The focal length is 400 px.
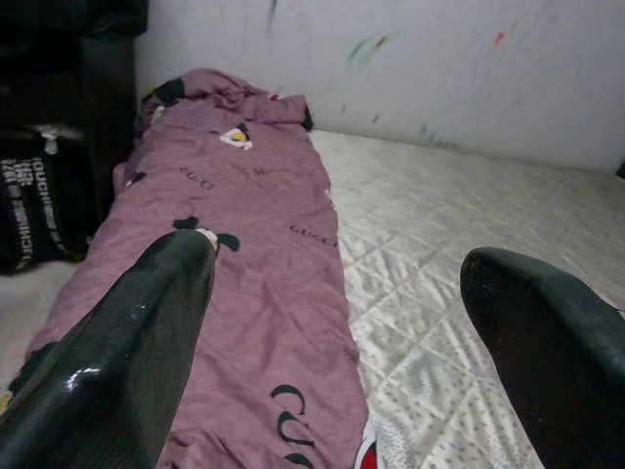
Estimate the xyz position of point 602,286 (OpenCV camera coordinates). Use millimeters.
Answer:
(617, 116, 845)

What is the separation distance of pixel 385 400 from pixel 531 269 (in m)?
0.48

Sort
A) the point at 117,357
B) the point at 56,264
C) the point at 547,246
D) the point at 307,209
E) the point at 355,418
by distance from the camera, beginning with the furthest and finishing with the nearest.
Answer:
the point at 56,264 → the point at 547,246 → the point at 307,209 → the point at 355,418 → the point at 117,357

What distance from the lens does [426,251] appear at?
83.1cm

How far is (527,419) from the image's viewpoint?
0.248 ft

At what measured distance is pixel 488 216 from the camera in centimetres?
103.2

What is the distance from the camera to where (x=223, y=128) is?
1.04 metres

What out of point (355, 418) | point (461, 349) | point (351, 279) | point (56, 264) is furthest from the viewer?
point (56, 264)

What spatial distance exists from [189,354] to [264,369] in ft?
1.38

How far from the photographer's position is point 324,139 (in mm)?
1273

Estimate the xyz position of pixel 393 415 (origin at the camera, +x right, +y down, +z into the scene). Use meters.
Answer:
(0.098, 0.230, 0.495)

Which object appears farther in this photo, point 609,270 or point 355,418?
point 609,270

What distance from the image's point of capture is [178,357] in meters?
0.08

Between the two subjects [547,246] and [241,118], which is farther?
[241,118]

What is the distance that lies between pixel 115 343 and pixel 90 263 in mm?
636

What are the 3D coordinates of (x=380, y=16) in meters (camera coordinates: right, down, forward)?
(0.198, -0.661, 1.197)

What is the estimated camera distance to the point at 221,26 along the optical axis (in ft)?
3.80

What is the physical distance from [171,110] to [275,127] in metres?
0.29

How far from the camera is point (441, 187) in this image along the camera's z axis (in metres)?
1.14

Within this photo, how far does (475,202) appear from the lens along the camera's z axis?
3.593 feet

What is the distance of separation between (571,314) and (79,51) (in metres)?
1.02

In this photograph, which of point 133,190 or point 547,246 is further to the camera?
point 547,246

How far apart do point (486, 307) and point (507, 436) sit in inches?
20.43
